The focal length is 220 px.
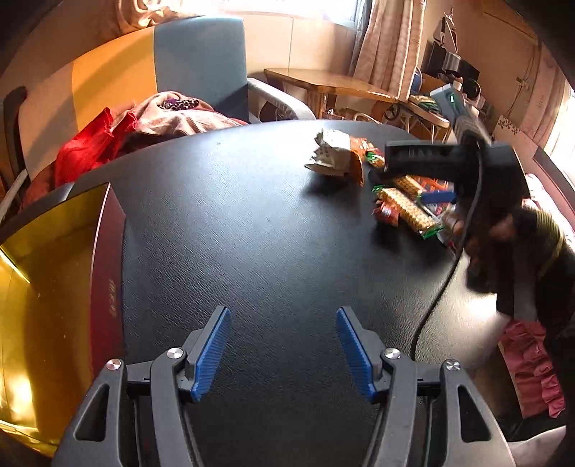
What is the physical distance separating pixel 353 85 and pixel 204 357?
1.12 metres

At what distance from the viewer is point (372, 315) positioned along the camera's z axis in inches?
7.31

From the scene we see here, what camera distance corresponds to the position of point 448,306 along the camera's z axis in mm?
193

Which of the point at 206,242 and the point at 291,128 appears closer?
the point at 206,242

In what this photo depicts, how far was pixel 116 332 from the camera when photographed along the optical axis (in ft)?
0.44

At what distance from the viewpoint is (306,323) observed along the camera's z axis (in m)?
0.18

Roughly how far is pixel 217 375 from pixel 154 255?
13.7 cm

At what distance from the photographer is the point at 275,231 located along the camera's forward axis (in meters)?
0.24

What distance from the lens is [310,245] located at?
0.23 metres

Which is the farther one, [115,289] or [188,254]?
[188,254]

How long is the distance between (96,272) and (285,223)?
19.5 cm

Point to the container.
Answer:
[54,287]

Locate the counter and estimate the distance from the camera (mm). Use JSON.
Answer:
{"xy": [251, 223], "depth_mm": 240}

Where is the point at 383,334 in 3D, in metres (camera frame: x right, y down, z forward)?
(0.091, 0.075, 0.175)

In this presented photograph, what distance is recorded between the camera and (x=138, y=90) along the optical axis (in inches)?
21.14

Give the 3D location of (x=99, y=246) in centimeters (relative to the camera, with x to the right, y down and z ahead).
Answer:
(-15.6, -0.4, 14.0)

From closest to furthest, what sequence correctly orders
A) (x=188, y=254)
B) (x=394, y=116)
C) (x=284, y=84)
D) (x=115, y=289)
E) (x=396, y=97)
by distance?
(x=115, y=289) < (x=188, y=254) < (x=396, y=97) < (x=284, y=84) < (x=394, y=116)

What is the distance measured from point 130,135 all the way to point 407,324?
0.67m

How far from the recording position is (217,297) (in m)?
0.18
